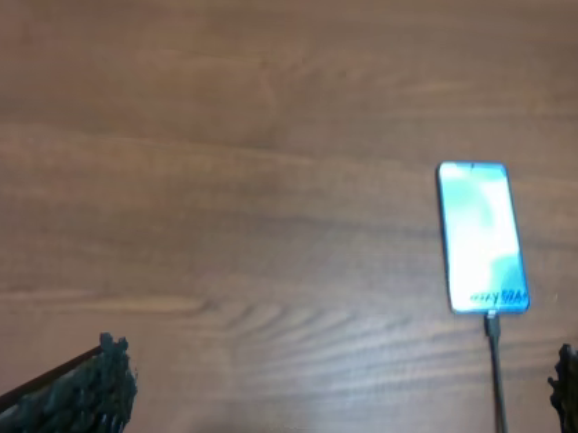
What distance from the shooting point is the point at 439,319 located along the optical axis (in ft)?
1.32

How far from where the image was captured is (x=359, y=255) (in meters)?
0.43

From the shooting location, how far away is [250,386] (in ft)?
1.26

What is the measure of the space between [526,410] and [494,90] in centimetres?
35.2

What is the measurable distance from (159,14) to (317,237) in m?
0.34

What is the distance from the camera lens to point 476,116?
49.1cm

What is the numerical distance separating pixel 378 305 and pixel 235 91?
28.2 centimetres

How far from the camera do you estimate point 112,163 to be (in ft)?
1.56

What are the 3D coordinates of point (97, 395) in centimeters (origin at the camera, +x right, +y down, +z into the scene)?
(-3.5, 3.3, 8.8)

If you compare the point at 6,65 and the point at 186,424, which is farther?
the point at 6,65

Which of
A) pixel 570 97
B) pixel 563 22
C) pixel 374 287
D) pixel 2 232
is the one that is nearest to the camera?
pixel 374 287

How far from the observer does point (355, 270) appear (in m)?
0.42

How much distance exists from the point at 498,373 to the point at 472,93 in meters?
0.32

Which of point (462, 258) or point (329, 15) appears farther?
point (329, 15)

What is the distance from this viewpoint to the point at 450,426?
365 millimetres

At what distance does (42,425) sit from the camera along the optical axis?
7.4 cm

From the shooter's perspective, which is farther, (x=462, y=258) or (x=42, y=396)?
(x=462, y=258)

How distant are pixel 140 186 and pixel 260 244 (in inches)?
5.29

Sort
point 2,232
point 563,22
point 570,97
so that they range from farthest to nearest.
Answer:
1. point 563,22
2. point 570,97
3. point 2,232

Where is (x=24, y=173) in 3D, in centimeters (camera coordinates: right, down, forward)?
(-25.7, -4.3, 47.3)

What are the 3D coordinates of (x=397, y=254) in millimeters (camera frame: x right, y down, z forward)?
(107, 37, 427)

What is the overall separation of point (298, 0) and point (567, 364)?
573mm

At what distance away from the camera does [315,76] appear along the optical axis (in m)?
0.52
